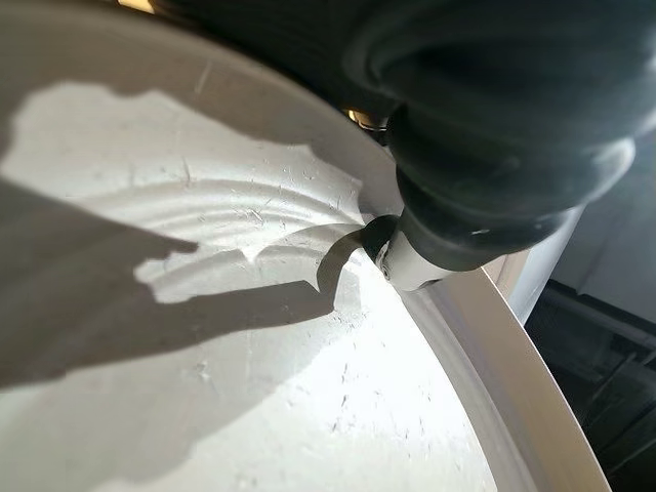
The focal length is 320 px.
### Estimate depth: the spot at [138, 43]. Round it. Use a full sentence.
The spot at [138, 43] is at a depth of 6 centimeters.

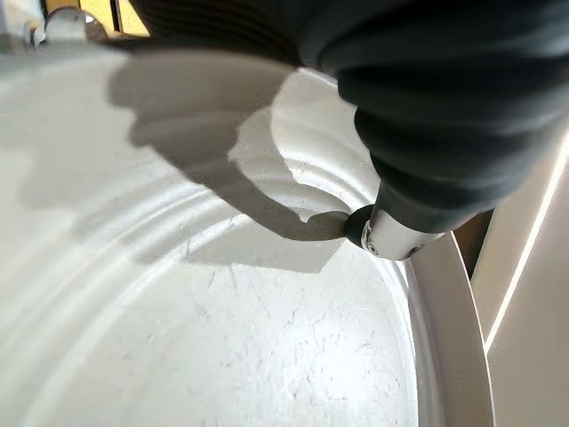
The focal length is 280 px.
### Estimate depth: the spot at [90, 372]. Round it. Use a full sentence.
The spot at [90, 372] is at a depth of 6 centimeters.

